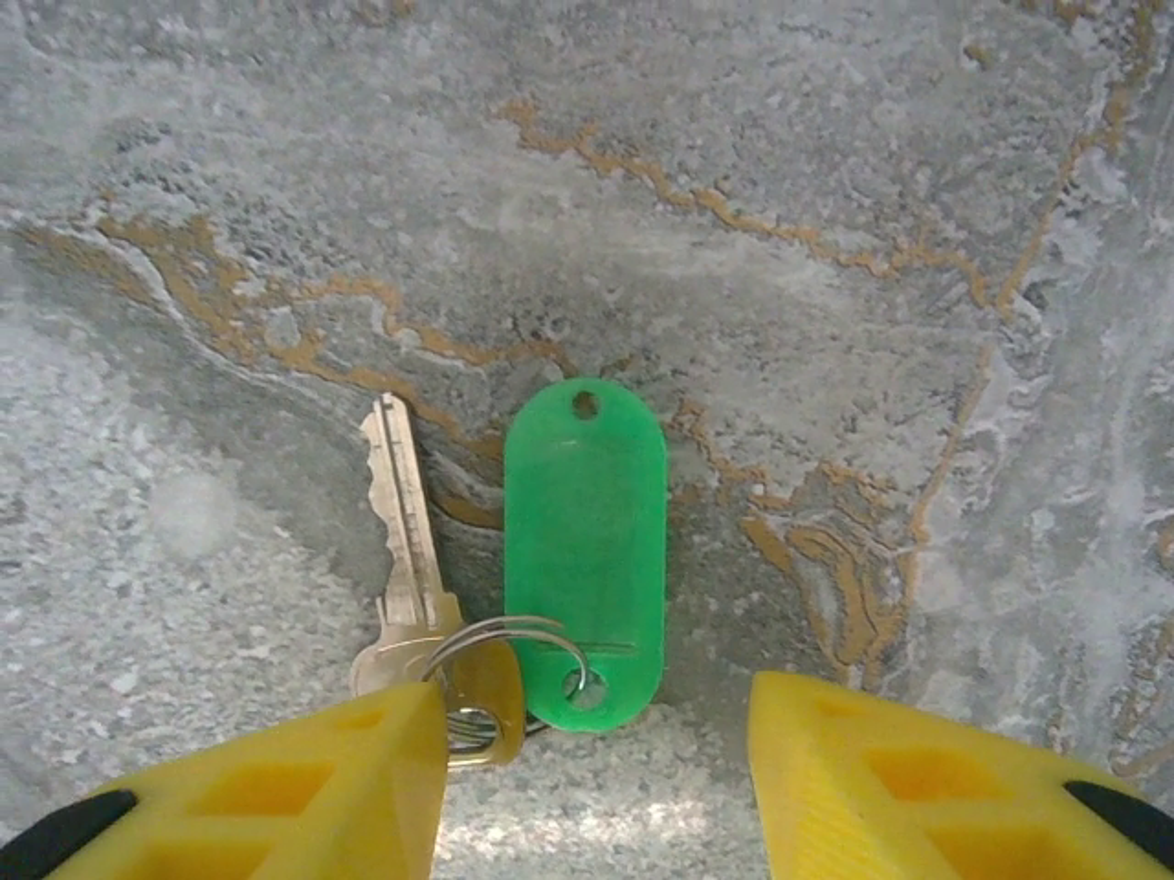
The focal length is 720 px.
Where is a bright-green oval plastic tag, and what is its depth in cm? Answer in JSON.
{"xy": [584, 552], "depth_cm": 9.7}
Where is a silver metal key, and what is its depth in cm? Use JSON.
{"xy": [400, 532], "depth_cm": 10.0}
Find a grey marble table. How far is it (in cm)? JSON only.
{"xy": [881, 220], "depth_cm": 9.8}
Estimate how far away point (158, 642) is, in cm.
10.1
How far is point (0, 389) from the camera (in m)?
0.097
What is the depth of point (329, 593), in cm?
10.1
